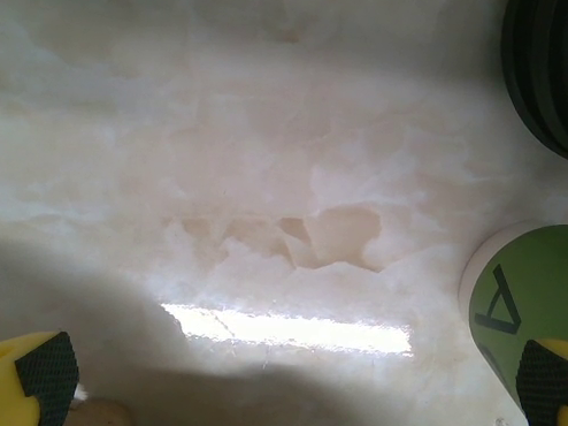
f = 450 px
Is distance camera to the spot at (285,258) smaller than 100 millimetres? (Y/N)
N.
how far apart the spot at (319,136) and the spot at (133,63)
Roughly is fine. Tell me briefly.
Approximately 69 millimetres.
depth of the spot at (197,212)
Roughly is fine. Answer in a sentence.
It's about 169 millimetres away.
Estimate how far from the lens the spot at (133,63) is. Roughly is fine. Tell me briefly.
Around 152 millimetres.
which is deeper the spot at (227,138) or the spot at (561,93)
Answer in a sentence.
The spot at (227,138), it's more distant.
Depth to the spot at (319,136), please. Roughly is fine. Tell me briefly.
Roughly 166 millimetres from the viewpoint.
what depth is the spot at (192,129) at
Roughly is fine. Tell me briefly.
Around 161 millimetres.
